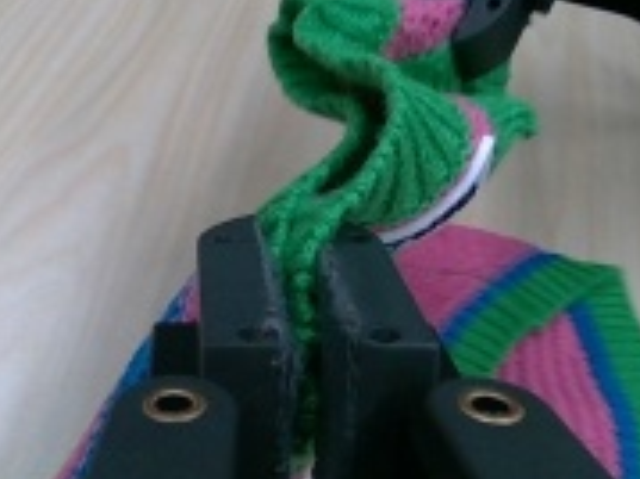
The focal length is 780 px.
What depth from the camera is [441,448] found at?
0.223 ft

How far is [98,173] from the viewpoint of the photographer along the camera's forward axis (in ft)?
0.941

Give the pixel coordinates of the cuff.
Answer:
(305,244)

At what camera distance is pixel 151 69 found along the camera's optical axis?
338 mm

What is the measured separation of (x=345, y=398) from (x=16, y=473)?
157 millimetres

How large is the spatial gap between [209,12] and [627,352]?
24.0 cm

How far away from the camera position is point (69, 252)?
259mm

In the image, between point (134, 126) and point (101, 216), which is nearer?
point (101, 216)

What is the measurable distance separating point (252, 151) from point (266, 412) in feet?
0.788

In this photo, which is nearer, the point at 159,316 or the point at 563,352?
the point at 159,316

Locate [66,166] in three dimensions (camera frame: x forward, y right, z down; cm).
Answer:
(28.6, -9.7, -2.8)

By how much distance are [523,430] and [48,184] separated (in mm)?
242

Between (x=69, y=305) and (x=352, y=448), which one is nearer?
(x=352, y=448)

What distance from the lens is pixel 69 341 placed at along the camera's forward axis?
0.235m

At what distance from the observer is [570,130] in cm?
36.6

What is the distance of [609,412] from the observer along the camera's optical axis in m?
0.257

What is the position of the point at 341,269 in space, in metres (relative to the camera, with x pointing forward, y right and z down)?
(0.095, 0.002, 0.004)

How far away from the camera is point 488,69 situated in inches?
7.24
